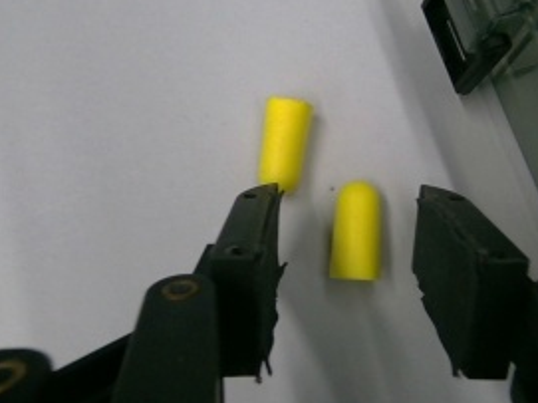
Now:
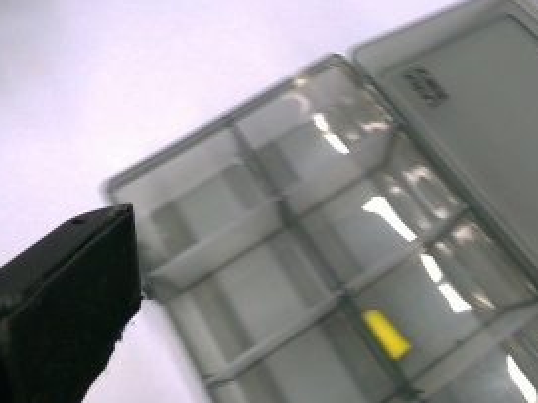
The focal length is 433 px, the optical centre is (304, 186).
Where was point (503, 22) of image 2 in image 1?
out of view
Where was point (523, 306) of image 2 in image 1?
out of view
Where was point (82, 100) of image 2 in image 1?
out of view
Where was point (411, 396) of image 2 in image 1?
out of view
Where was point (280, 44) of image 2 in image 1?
out of view
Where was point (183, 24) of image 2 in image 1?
out of view
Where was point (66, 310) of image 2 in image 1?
on the gripper
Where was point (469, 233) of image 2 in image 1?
out of view
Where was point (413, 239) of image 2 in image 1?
out of view
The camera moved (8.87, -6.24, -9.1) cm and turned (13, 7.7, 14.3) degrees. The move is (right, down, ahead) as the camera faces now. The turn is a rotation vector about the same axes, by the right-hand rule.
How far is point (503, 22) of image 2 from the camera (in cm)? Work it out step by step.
Same point in image 1: out of view, so can't triangulate
Estimated depth ~ 26.4 cm
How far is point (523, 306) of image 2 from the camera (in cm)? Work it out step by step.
Same point in image 1: out of view, so can't triangulate
Estimated depth ~ 18.5 cm
